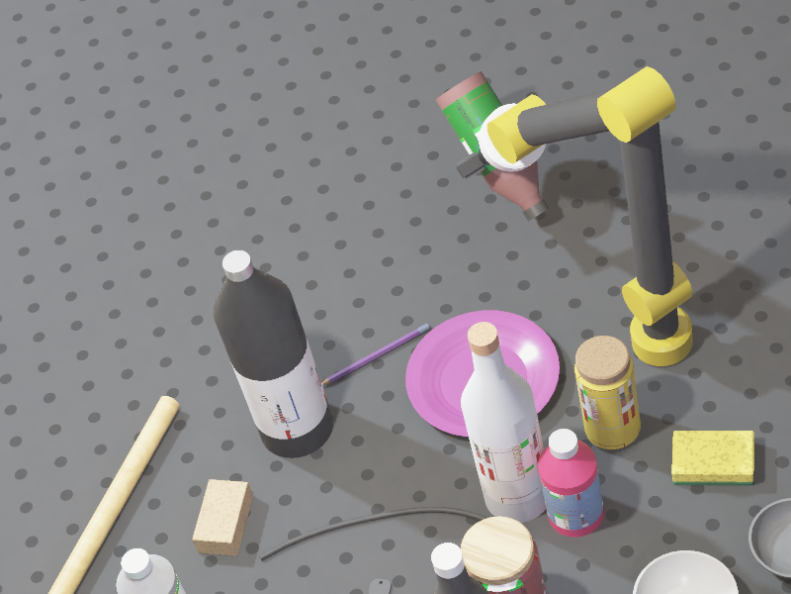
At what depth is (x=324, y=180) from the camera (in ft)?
8.509

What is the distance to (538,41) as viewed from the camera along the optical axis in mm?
2682

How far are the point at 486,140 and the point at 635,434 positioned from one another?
370mm

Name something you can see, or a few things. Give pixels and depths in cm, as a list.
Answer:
- bottle (272, 359): 218.9 cm

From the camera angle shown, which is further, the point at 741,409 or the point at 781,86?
the point at 781,86

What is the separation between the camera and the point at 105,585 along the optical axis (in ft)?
7.458

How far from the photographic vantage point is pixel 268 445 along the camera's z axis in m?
2.335

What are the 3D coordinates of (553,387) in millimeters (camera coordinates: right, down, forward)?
(181, 104, 2314)

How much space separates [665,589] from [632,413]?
20.2cm

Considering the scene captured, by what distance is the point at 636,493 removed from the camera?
223.0cm

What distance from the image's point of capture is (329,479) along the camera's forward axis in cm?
231.0

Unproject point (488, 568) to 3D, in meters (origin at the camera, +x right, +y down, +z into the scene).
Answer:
(0.094, 0.274, 2.040)

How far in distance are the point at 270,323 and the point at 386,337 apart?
296mm

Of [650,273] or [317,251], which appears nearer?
[650,273]

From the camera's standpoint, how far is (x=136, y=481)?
234.2cm

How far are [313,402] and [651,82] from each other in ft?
1.810

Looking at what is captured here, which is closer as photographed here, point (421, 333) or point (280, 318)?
point (280, 318)

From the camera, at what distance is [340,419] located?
7.740ft
